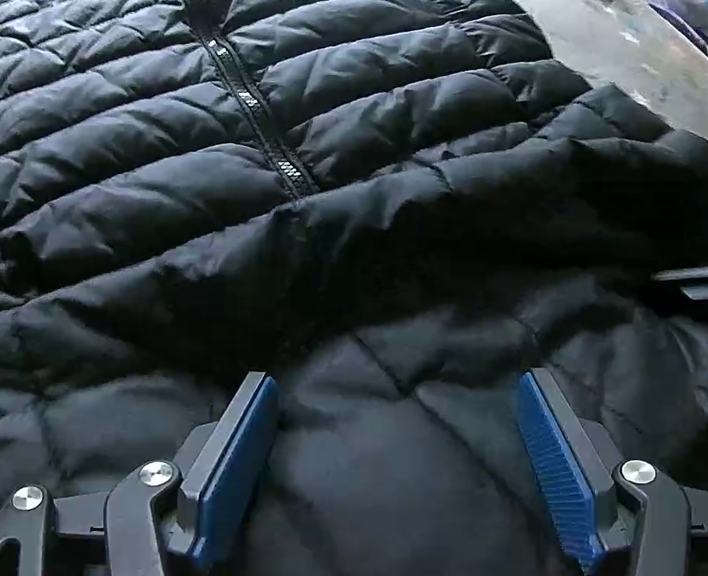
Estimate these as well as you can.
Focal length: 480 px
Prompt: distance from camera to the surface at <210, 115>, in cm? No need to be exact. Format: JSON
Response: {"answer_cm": 19}

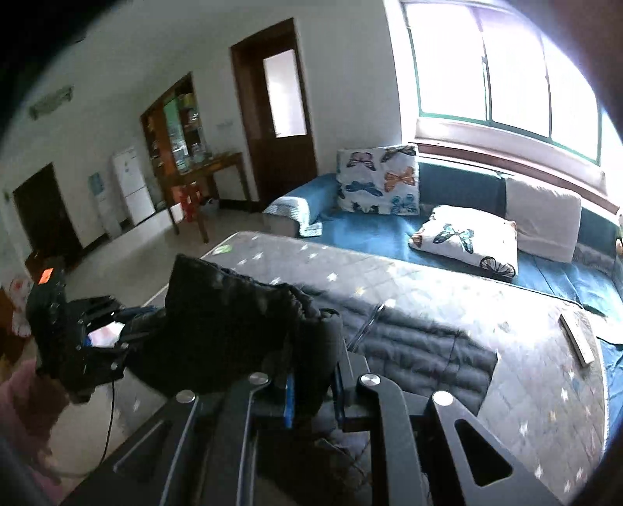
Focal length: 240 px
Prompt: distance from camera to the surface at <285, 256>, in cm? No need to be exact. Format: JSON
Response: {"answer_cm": 59}

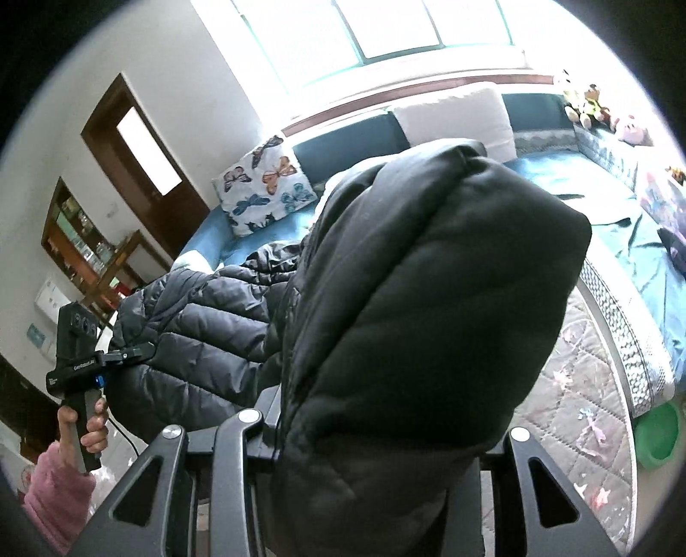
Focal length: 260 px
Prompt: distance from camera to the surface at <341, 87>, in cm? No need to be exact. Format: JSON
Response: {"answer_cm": 145}

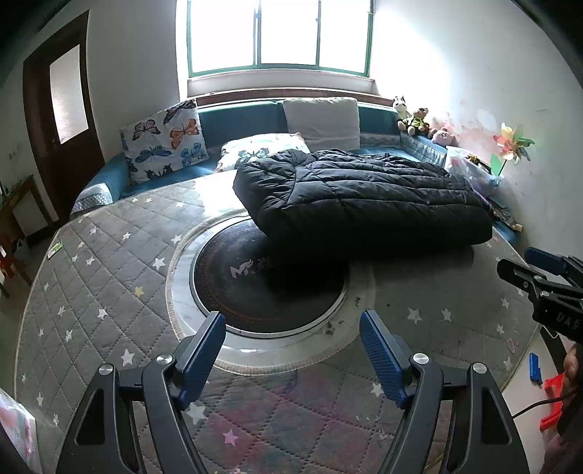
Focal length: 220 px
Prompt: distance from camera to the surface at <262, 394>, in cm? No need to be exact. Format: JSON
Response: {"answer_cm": 18}

